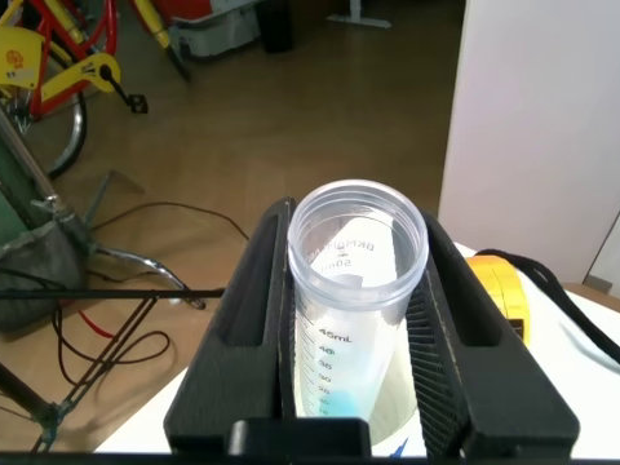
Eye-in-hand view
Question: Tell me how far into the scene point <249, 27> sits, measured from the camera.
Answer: 116.8 in

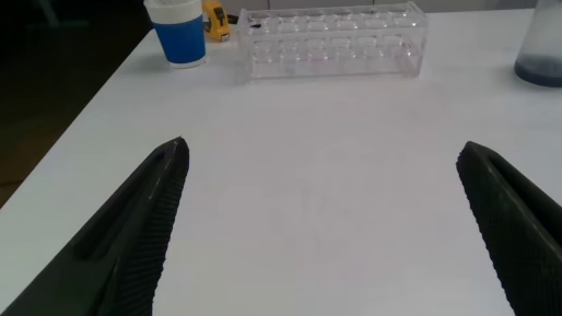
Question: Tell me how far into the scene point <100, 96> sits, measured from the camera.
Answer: 18.5 in

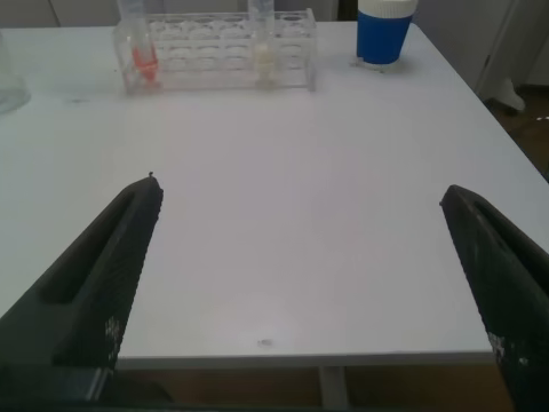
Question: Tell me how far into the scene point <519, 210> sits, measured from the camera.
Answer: 12.8 in

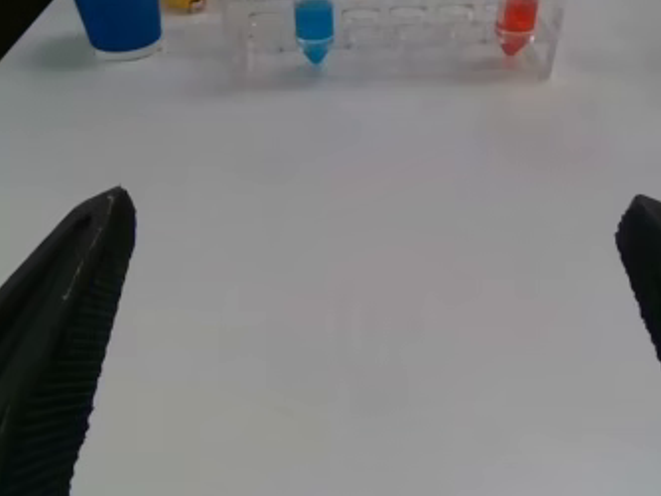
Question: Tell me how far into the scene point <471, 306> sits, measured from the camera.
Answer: 11.8 in

